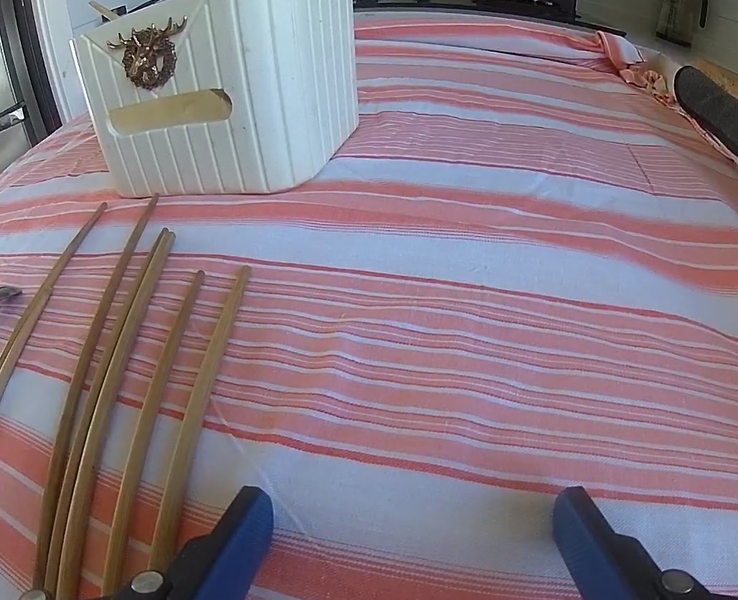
Can you tell me which is farther away, pixel (x=708, y=226) or pixel (x=486, y=92)? Answer: My answer is pixel (x=486, y=92).
Measure the straight-line distance from pixel (x=309, y=483) to pixel (x=708, y=226). Answer: Best guess: 24.0 centimeters.
Camera distance of pixel (x=513, y=537)? Answer: Around 10.0 centimeters.
What distance separates pixel (x=309, y=483) from the camera? Answer: Close to 11.8 centimeters.
Would you say pixel (x=371, y=36) lies more than 100 centimeters from where the camera is? True or false? Answer: False.
